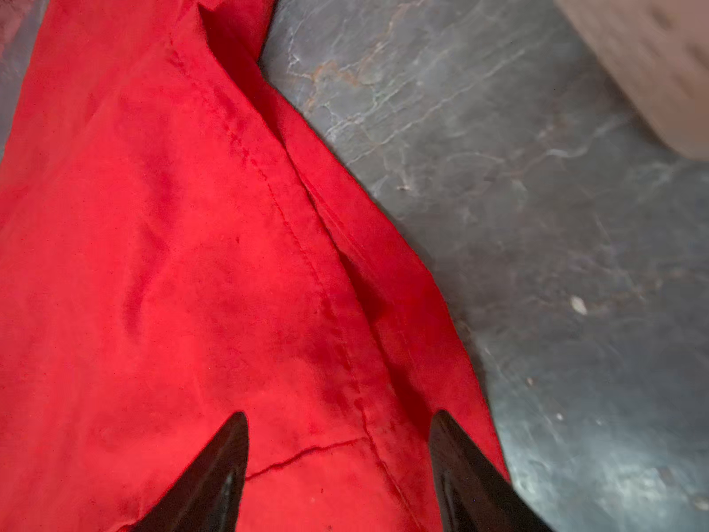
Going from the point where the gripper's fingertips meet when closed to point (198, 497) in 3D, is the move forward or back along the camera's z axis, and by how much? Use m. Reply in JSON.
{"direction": "back", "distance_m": 0.031}

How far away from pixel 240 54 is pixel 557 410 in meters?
0.226

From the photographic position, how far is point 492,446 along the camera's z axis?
0.409 ft

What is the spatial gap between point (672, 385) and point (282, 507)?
16.3 centimetres

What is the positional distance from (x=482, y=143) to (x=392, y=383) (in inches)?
4.16

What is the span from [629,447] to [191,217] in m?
0.216

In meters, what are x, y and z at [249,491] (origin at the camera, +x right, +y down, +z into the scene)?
(-0.054, 0.107, 0.149)

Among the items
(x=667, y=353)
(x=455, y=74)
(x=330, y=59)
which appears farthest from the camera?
(x=330, y=59)

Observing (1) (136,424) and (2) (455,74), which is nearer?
(2) (455,74)

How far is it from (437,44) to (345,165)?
0.066m

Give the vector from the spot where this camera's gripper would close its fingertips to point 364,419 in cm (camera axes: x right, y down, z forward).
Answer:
(1.1, 1.6, 4.1)

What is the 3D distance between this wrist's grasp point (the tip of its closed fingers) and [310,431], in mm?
56

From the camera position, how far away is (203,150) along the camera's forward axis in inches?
6.61

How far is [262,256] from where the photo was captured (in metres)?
0.158

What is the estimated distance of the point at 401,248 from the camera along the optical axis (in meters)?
0.142

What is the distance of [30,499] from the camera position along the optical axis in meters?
0.221

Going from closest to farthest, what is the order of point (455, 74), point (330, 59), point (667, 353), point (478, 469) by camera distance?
1. point (478, 469)
2. point (667, 353)
3. point (455, 74)
4. point (330, 59)

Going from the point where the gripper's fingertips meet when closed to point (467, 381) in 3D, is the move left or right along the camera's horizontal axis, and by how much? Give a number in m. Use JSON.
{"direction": "right", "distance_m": 0.054}

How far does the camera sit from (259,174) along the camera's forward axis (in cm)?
16.2

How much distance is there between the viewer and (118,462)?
181 mm

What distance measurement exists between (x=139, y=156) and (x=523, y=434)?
0.793 ft

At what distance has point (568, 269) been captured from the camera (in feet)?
0.388

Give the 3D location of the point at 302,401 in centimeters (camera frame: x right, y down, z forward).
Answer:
(-2.6, 6.2, 14.5)

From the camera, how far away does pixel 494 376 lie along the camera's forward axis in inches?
5.02

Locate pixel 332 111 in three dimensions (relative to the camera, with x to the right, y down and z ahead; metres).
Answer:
(-0.012, -0.078, 0.160)

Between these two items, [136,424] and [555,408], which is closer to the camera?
[555,408]

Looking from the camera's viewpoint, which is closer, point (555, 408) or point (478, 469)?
point (478, 469)
